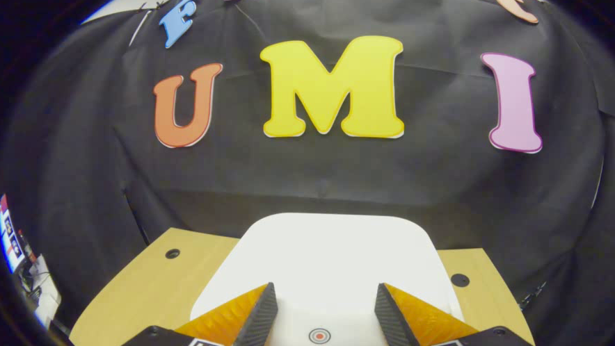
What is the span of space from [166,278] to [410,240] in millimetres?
662

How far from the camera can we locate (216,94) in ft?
1.93

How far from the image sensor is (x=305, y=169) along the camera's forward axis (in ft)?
1.91

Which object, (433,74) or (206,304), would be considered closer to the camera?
(206,304)

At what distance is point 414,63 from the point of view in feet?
1.40

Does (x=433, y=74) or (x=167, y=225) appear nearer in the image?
(x=433, y=74)

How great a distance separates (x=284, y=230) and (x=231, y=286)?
0.10m

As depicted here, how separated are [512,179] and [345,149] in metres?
0.47

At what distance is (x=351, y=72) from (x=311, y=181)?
33.5cm

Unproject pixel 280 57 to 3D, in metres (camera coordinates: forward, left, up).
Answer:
(0.514, 0.080, 0.352)

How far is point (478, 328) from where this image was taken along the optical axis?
0.25 meters

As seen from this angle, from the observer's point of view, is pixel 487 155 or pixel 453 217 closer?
pixel 487 155

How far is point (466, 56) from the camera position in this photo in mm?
370

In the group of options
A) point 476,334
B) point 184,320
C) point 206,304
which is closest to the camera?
point 476,334

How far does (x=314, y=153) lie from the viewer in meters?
0.57

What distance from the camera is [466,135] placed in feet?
1.39

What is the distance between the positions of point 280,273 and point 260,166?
18.07 inches

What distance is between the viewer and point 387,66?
450mm

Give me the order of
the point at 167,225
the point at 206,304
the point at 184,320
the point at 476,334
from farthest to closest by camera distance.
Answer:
the point at 167,225 → the point at 184,320 → the point at 206,304 → the point at 476,334

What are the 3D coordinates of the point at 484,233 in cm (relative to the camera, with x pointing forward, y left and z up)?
(47.9, -52.3, -18.5)

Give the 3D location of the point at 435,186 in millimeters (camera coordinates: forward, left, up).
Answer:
(487, -319, -30)

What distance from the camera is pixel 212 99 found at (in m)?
0.60

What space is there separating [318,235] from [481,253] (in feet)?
2.03
